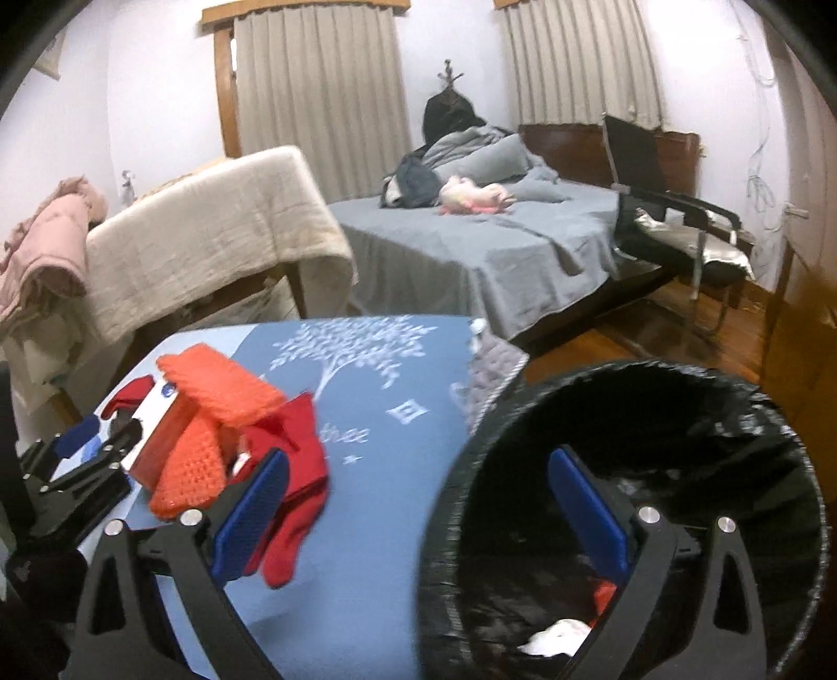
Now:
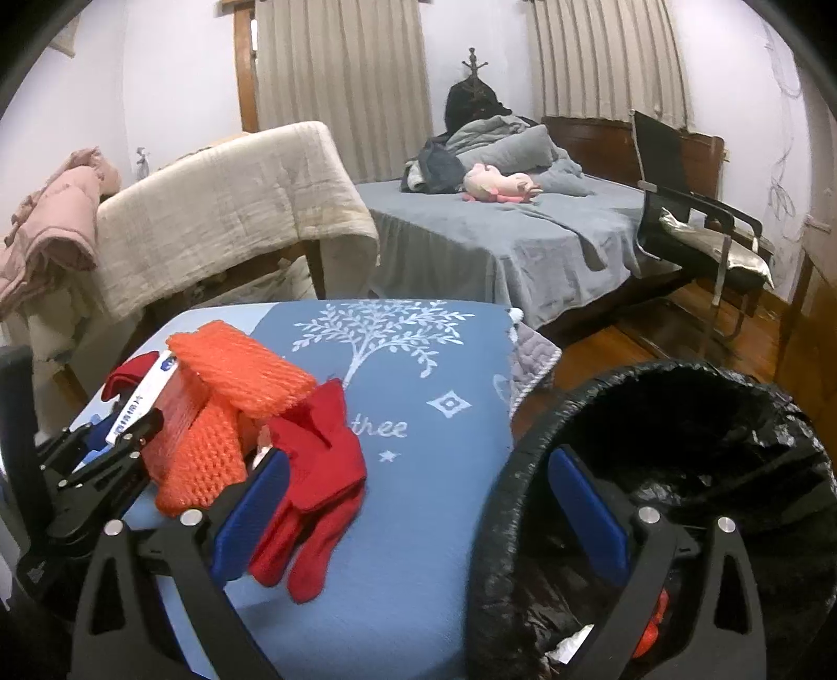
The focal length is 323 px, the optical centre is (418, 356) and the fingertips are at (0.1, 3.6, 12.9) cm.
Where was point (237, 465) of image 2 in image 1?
[217, 469]
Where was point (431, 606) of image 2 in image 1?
[389, 590]
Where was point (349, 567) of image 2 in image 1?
[316, 555]
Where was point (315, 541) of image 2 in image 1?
[284, 533]
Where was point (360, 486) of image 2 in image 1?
[323, 485]
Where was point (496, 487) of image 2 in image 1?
[443, 484]
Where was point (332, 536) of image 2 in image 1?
[300, 528]
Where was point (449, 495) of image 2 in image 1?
[404, 492]
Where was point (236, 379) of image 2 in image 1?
[216, 394]
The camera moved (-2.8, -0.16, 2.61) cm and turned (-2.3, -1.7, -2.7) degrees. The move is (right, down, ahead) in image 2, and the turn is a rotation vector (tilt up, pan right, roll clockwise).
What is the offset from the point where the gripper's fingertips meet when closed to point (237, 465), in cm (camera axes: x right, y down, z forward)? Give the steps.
Same point in image 1: (217, 469)
Lens distortion: too large to triangulate
Depth by eye ≈ 18.0 cm
Right of the camera ≈ -12.0 cm
Down from the camera ≈ 7.2 cm
From the fingertips = (right, down, depth) - fingertips = (-12.0, 7.2, 18.0) - (0.1, 3.6, 12.9) = (-12.1, 3.6, 5.1) cm
Is that point where the fingertips would close? no
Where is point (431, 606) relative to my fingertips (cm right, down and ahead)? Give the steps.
Same point in image 1: (389, 590)
Lens distortion: too large to triangulate
Depth by eye ≈ 13.4 cm
Right of the camera ≈ 0.7 cm
Down from the camera ≈ 13.4 cm
From the fingertips = (right, down, depth) - fingertips = (0.7, 13.4, 13.4) - (0.1, 3.6, 12.9) = (0.6, 9.8, 0.5) cm
Is that point where the fingertips would close? no
